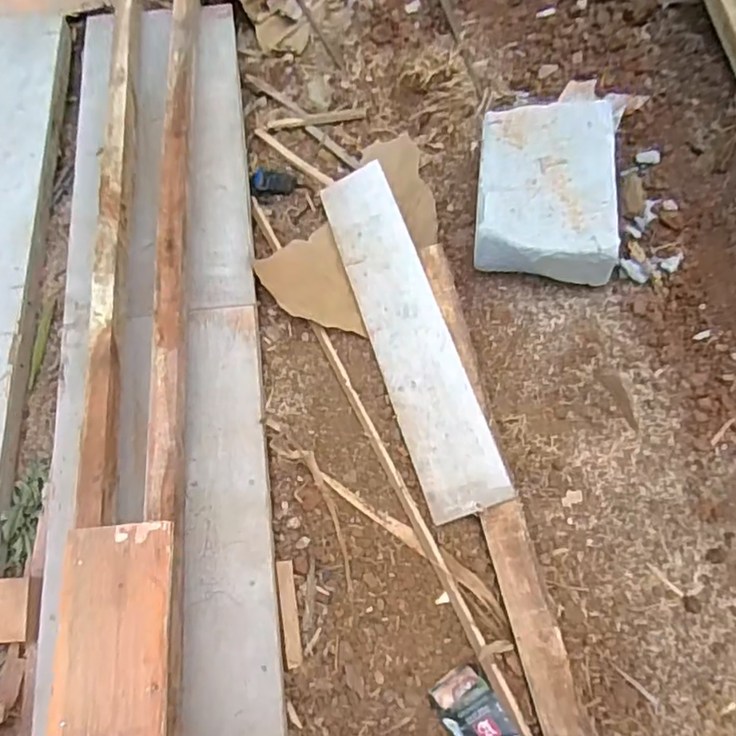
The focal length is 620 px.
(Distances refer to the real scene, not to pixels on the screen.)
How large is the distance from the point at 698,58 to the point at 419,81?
18.52 inches

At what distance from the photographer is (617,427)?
2.982ft

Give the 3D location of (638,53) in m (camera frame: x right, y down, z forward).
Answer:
(0.467, -0.544, 1.112)

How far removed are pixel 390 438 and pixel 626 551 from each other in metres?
0.35

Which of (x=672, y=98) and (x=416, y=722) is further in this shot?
(x=672, y=98)

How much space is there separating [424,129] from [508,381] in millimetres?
512

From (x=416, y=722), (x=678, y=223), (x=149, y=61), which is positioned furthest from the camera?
(x=149, y=61)

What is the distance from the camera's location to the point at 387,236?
102.1cm

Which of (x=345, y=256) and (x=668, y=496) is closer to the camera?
(x=668, y=496)

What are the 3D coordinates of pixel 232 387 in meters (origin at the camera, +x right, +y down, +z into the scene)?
(-0.200, 0.030, 0.894)

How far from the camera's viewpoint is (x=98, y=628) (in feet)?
2.14

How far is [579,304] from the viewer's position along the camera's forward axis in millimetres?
958

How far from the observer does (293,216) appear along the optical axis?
109.9 centimetres

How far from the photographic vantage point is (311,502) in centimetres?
86.7

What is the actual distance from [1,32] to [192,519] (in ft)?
3.58

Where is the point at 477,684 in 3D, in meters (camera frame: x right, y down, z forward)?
(0.138, 0.402, 0.782)

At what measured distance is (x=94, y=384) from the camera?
2.601 feet

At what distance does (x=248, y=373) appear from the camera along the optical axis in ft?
3.00

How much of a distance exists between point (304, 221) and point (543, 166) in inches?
15.89

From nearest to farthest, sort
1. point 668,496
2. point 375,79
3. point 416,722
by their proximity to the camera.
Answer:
point 416,722
point 668,496
point 375,79

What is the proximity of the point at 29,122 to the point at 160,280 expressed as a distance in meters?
0.52

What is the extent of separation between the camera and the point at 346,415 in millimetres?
935

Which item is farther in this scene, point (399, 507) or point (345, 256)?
point (345, 256)
